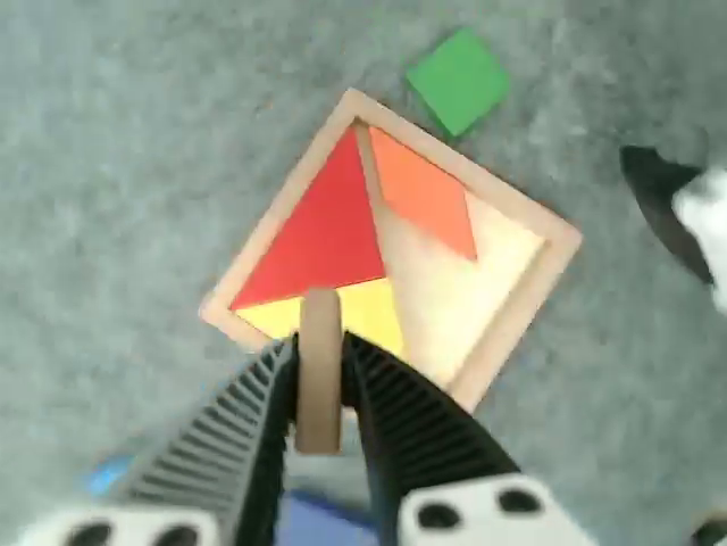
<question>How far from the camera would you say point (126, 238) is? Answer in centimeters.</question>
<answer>24.1 cm</answer>
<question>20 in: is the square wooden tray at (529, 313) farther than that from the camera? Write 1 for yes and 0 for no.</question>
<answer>0</answer>
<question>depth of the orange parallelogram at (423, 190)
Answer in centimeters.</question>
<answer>22.9 cm</answer>
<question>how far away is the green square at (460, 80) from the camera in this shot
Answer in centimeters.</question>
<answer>23.0 cm</answer>
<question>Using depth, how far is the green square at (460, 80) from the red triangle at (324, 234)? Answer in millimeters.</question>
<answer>92 mm</answer>
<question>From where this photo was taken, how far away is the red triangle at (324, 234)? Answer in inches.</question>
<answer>9.0 in</answer>
